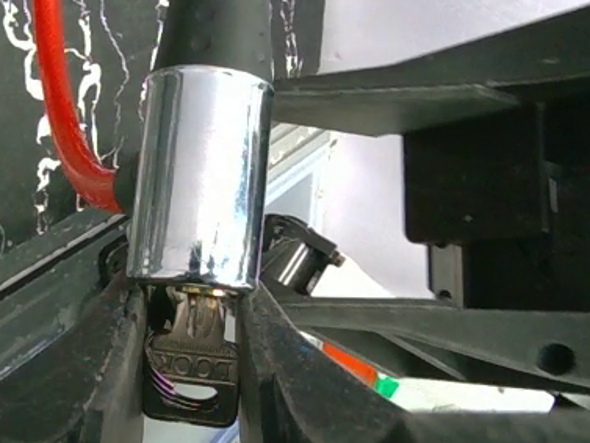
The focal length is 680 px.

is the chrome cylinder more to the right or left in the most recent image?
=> left
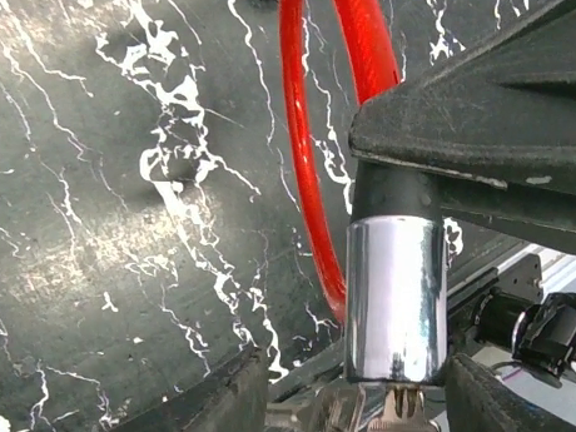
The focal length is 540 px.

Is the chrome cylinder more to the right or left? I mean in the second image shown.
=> right
